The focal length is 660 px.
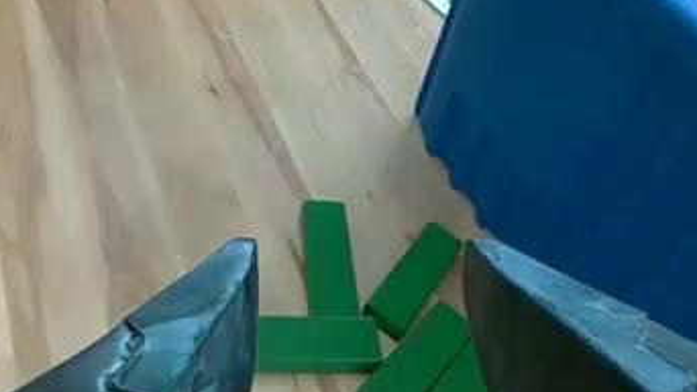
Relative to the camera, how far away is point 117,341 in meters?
0.069

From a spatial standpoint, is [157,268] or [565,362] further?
[157,268]

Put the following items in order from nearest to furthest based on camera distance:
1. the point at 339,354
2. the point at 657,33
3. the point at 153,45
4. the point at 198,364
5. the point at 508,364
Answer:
1. the point at 198,364
2. the point at 508,364
3. the point at 657,33
4. the point at 339,354
5. the point at 153,45

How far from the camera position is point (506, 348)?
0.298 ft

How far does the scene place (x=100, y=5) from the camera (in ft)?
1.524

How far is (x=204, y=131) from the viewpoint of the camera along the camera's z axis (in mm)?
415

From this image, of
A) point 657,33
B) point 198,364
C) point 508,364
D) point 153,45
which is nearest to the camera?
point 198,364

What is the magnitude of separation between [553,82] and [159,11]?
0.296 metres

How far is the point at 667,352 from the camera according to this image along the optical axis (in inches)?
2.73

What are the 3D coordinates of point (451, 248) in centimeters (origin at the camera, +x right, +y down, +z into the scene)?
(6.0, 3.0, 39.7)

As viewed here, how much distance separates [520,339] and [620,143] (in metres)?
0.236

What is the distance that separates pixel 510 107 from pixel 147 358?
322 mm

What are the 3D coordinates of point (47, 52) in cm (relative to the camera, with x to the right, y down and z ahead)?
(-20.2, -9.6, 42.2)

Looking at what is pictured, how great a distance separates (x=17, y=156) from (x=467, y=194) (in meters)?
0.274

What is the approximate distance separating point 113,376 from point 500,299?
52 millimetres

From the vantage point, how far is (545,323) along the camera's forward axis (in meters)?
0.079

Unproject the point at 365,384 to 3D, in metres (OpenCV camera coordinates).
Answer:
(0.008, 0.092, 0.330)

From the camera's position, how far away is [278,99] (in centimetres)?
45.0

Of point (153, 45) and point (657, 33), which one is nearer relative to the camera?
point (657, 33)

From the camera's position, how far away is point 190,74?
17.42 inches

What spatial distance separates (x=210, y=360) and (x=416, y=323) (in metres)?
0.301

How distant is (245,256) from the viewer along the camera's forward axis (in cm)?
9.7

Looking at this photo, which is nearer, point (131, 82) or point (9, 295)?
point (9, 295)
